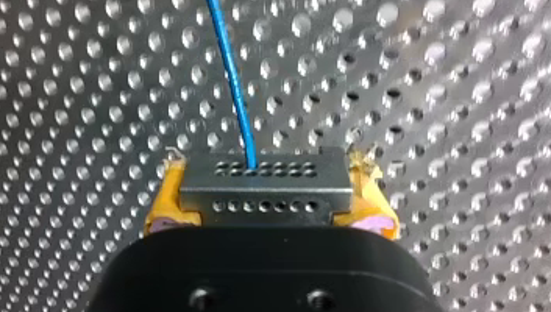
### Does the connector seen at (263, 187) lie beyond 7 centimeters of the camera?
yes

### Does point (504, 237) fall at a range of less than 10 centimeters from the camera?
no

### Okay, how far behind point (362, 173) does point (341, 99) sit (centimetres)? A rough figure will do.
11 centimeters

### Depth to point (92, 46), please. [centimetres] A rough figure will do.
27 centimeters

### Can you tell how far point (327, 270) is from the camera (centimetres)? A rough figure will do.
8 centimeters

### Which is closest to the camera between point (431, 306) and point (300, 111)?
point (431, 306)

